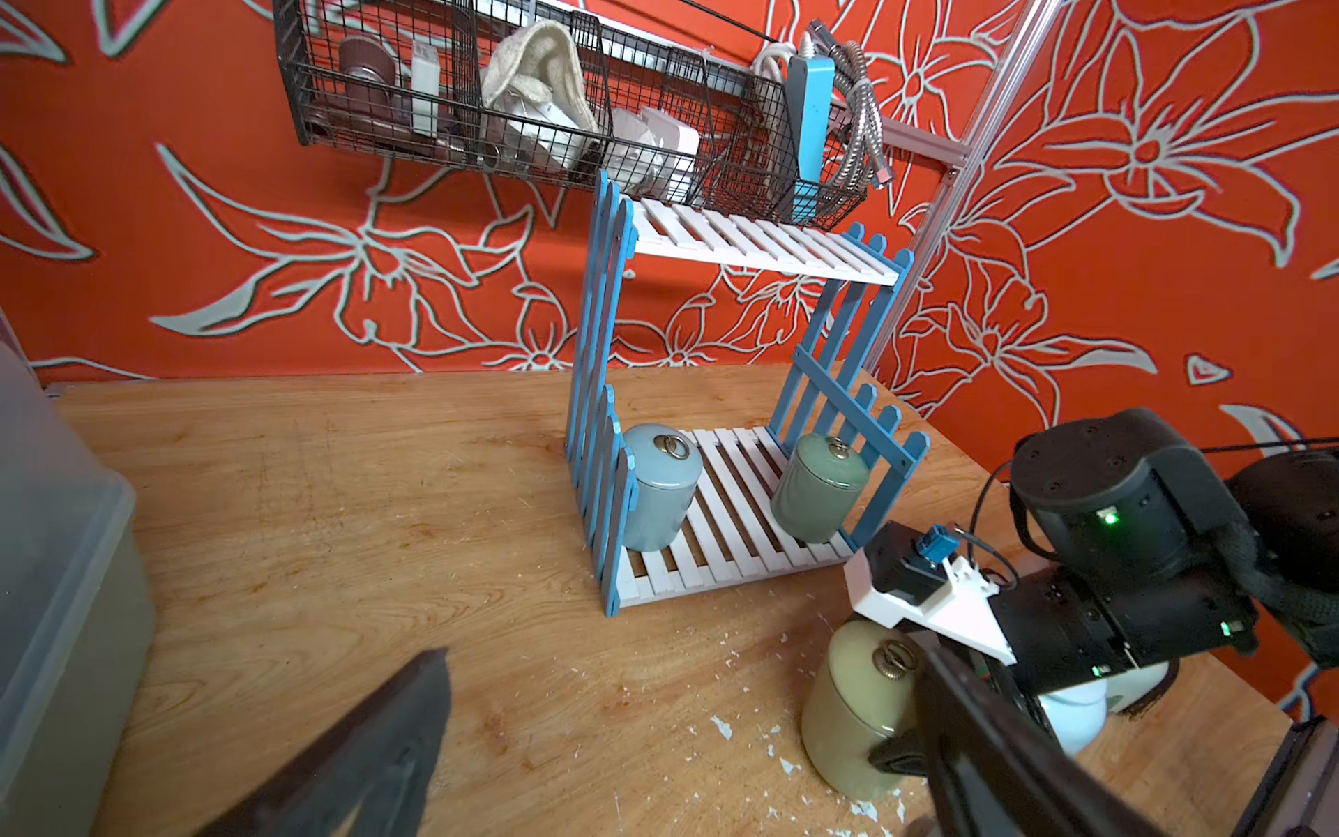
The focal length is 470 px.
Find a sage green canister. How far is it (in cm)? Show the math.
Position in the image: (825, 478)
Edges: (794, 537), (843, 441)
Size in pixels = sqrt((843 - 794)^2 + (537 - 441)^2) = 108 px
Physical size ≈ 11.0 cm
Distance = focal length * physical size / size in pixels = 470 * 11.0 / 108 = 47.9 cm
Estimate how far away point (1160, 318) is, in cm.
63.9
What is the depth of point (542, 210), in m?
0.579
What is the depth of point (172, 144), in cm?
41.1
